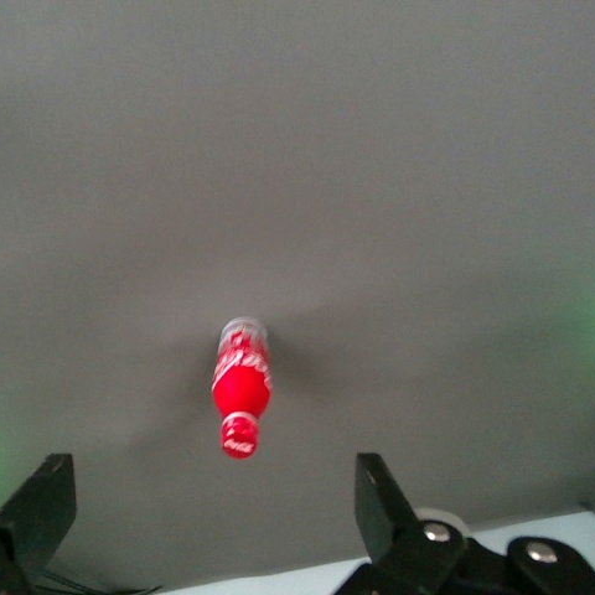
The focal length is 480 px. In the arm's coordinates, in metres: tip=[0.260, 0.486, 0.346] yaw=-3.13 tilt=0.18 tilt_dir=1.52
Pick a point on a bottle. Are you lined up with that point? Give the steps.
Bottle: pixel (241, 381)
Where the gripper would land: (234, 245)
Offset right in the image ≈ 0.006 m
Offset up in the image ≈ -0.084 m
Image right, in the arm's axes = (cos(yaw), sin(yaw)) = (cos(-3.13), sin(-3.13)) = (-1.000, -0.012)
Image up, in the arm's axes = (-sin(yaw), cos(yaw)) = (0.012, -1.000)
Move = offset right × image right + offset up × image up = 0.006 × (-1.000, -0.012) + (-0.084) × (0.012, -1.000) = (-0.007, 0.084) m
Goal = tip + move = (0.260, 0.486) + (-0.007, 0.084) = (0.253, 0.570) m
Length of the move = √((-0.007)² + 0.084²) = 0.084 m
Lined up (within 0.02 m)? 0.084 ≥ 0.02, so no
